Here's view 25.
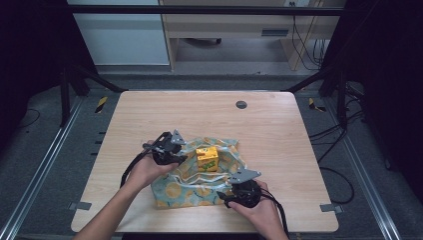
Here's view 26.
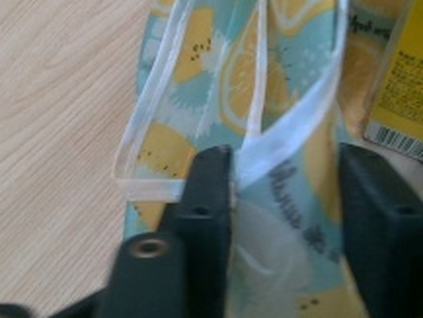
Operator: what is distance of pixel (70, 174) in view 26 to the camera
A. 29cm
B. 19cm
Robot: B
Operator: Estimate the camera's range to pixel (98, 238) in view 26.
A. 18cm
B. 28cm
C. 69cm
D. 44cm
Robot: A
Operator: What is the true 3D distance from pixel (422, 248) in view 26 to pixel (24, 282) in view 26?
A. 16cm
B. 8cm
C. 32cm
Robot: A
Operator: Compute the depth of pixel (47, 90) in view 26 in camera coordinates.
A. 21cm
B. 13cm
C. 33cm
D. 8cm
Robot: A
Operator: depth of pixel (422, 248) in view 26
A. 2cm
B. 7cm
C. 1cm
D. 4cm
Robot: B
